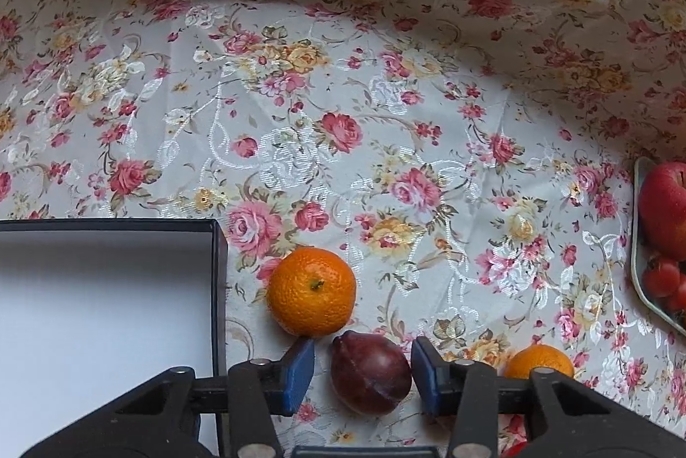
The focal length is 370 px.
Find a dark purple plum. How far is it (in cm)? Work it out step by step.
Position in the image: (370, 372)
Opposite edges: (369, 415), (372, 333)
Size in the image = sqrt((372 - 369)^2 + (415 - 333)^2) = 82 px
Actual size ≈ 3.5 cm
Depth = focal length * actual size / size in the image = 370 * 3.5 / 82 = 15.8 cm
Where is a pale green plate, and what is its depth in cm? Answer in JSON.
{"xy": [637, 269], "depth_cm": 23.8}
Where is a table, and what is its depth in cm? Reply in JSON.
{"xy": [412, 112], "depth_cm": 21.8}
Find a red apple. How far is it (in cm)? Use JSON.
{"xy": [679, 215], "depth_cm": 19.6}
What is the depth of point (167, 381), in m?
0.085
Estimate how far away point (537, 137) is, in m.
0.242
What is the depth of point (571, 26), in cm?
19.1
